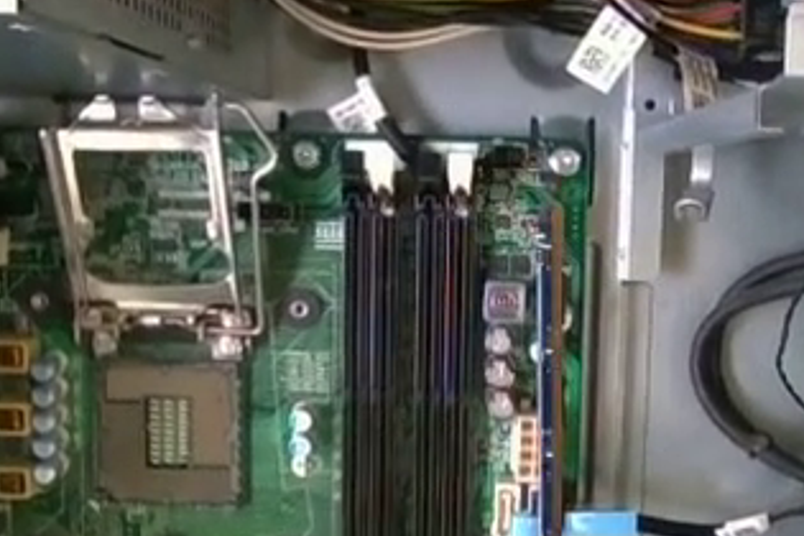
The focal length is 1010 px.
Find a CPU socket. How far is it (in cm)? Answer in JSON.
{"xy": [169, 427], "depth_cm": 29.0}
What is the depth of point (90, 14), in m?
0.163
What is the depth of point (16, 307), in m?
0.288
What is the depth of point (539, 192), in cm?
28.3
